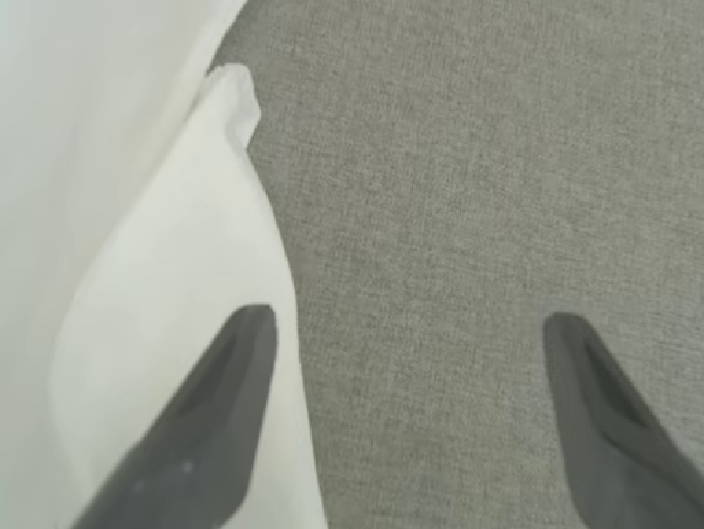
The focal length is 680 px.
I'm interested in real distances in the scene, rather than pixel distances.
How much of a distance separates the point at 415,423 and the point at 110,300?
0.270 ft

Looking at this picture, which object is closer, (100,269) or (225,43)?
(100,269)

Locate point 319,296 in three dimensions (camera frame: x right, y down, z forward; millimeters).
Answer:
(-8, 8, 179)

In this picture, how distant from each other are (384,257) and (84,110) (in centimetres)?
8.9

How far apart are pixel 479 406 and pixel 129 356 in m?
0.089

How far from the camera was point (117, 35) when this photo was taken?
18.9cm

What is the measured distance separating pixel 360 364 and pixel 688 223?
0.108 m

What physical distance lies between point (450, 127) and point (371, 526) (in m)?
0.111

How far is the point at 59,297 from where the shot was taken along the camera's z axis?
172 mm

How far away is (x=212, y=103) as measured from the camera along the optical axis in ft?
0.601

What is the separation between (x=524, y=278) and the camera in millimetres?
187

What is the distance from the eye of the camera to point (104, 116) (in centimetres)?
18.3

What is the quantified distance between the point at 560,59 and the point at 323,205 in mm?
90

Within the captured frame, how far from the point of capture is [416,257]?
7.25 inches

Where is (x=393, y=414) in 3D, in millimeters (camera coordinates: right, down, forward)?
(11, 39, 175)

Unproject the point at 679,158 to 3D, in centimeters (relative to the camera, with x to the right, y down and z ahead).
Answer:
(10.1, -3.2, 20.3)

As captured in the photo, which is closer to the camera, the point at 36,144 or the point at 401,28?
the point at 36,144

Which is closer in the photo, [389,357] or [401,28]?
[389,357]

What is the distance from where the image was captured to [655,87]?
0.688 ft

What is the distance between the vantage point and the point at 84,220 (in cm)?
17.6

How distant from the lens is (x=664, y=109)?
0.681 ft
